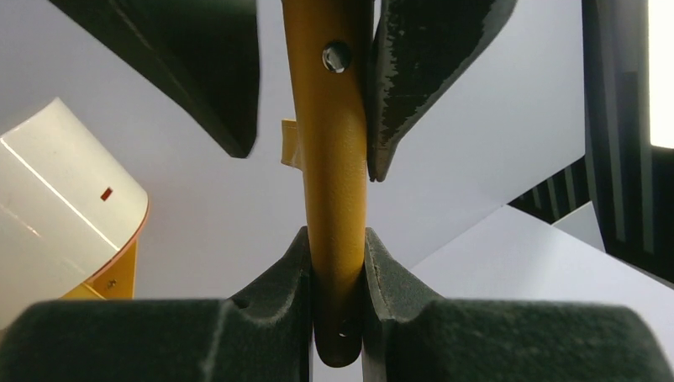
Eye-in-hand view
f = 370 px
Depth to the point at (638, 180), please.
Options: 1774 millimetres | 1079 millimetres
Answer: 1774 millimetres
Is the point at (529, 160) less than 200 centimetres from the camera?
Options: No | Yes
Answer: Yes
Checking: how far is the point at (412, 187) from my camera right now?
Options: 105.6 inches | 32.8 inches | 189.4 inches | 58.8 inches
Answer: 32.8 inches
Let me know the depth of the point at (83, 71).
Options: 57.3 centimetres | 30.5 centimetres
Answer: 57.3 centimetres
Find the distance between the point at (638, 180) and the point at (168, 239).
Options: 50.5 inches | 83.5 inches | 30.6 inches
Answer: 83.5 inches
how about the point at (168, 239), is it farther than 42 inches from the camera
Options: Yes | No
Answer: No
